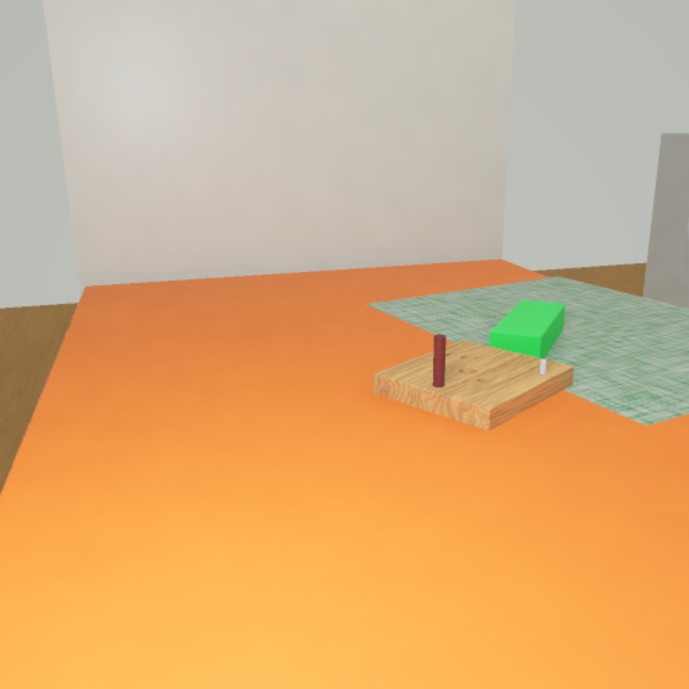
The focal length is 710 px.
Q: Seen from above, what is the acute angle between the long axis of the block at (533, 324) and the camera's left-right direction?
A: Approximately 64°
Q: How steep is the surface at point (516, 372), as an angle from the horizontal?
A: Approximately 0°
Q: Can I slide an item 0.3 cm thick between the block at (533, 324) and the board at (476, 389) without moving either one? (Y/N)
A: Y
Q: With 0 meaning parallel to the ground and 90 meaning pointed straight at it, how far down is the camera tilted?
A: Approximately 17°
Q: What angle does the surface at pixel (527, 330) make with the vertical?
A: Approximately 88°
